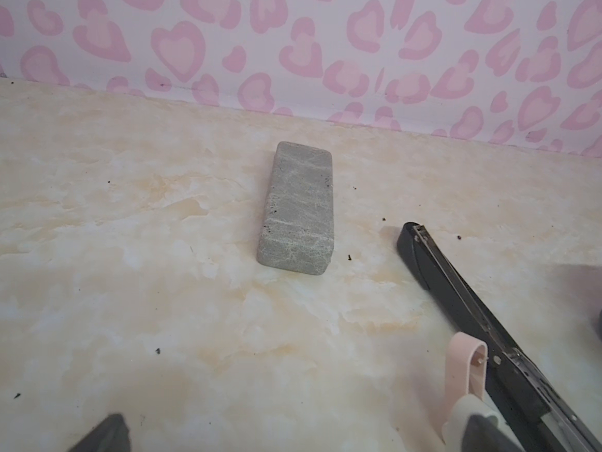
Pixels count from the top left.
<question>I need the width of the grey speckled block. Tell me briefly.</question>
<answer>About 6.5 centimeters, judging by the image.</answer>
<question>how far away is the grey speckled block from the camera in this shot
Tell me briefly.</question>
<answer>Looks like 30.4 centimeters.</answer>
